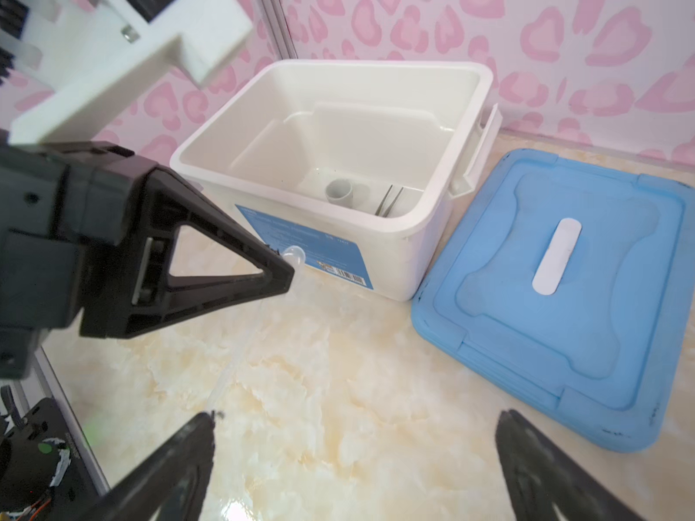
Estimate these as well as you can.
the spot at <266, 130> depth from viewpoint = 459mm.
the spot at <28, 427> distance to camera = 383mm.
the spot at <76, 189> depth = 83mm.
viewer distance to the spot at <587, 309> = 305mm.
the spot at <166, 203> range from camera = 117mm.
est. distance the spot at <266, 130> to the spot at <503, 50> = 388mm.
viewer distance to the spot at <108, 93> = 100mm.
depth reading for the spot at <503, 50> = 451mm.
